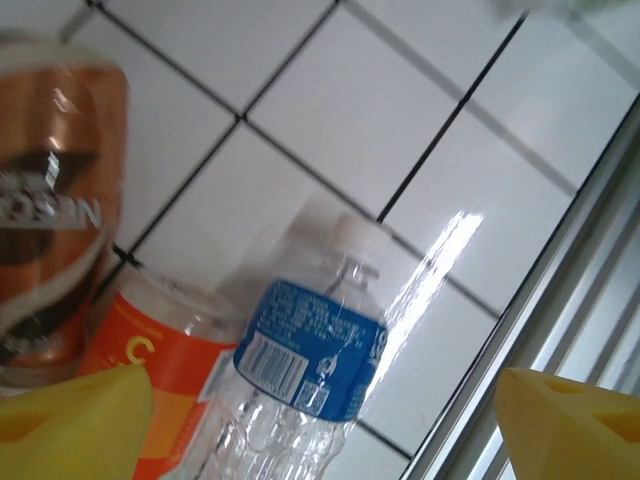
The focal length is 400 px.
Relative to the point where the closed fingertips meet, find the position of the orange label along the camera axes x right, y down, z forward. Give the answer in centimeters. -6.0, 1.7, 5.7
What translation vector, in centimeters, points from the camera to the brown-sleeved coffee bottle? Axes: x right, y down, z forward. -10.9, 1.2, 16.2
